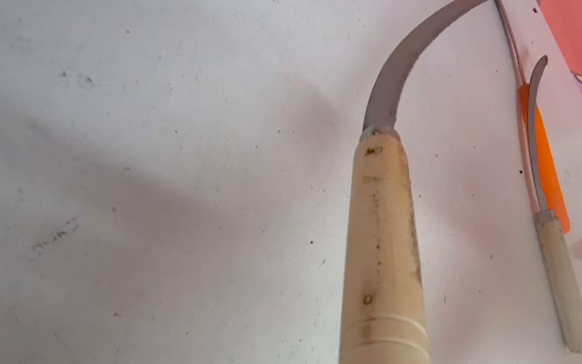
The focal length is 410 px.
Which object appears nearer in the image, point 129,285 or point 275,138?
point 129,285

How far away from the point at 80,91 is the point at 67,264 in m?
0.047

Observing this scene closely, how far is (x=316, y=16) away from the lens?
0.213 metres

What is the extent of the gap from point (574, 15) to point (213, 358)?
0.616 meters

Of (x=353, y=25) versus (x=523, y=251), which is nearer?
(x=353, y=25)

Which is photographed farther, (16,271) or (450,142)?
(450,142)

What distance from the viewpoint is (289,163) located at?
7.15 inches

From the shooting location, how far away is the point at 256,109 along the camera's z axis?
0.177 metres

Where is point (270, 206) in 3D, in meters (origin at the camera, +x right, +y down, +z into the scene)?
(-0.007, 0.010, 0.171)

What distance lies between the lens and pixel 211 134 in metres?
0.162

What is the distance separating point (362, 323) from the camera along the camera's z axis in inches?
3.73

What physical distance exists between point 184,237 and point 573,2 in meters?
0.592

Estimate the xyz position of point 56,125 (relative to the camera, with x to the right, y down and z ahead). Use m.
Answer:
(-0.063, -0.013, 0.134)

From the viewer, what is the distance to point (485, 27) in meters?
0.356

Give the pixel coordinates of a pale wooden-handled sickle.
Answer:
(383, 265)

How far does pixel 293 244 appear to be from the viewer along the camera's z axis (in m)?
0.174

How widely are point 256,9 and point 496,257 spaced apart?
23.0cm

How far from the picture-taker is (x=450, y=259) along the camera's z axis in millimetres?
247
